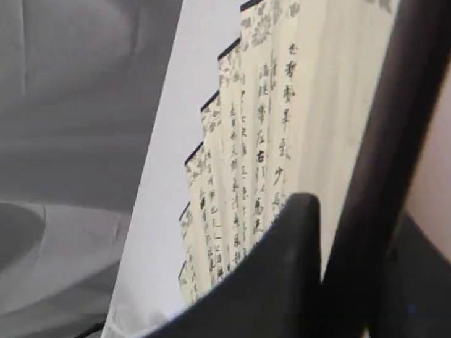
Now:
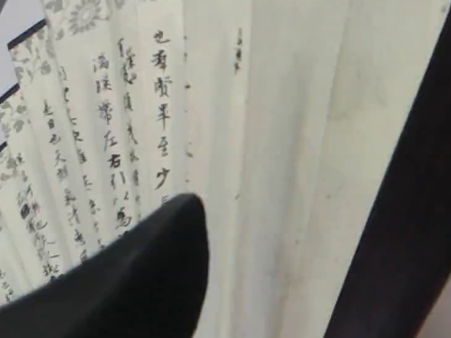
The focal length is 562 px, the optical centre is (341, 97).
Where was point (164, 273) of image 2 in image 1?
on the gripper
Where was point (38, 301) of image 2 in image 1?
on the gripper
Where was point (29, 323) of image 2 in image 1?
on the gripper
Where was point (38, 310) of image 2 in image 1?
on the gripper
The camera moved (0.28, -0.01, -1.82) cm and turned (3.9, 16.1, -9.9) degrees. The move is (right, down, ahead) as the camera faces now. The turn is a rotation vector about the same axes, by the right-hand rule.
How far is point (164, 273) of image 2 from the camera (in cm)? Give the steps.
In image 1: it moves with the camera, so can't triangulate
Depth by eye ≈ 9.4 cm
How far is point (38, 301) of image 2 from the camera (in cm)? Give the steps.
In image 1: it moves with the camera, so can't triangulate
Depth by eye ≈ 7.5 cm
